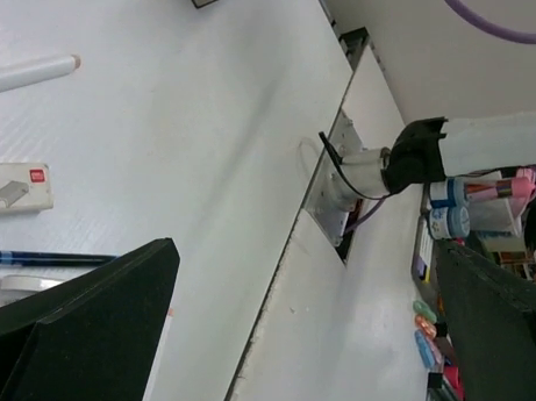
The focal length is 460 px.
Treated as a south-up map, would the blue pen at (x=28, y=258) lie to the north of the white pen at (x=12, y=79)?
=> yes
Suppose the picture is rotated 270 degrees clockwise. Is the blue pen at (x=28, y=258) then in the bottom or top half?
=> bottom
If this image were split down the middle into two tiles, which tile would lack the white pen at (x=12, y=79), left or right?
=> right
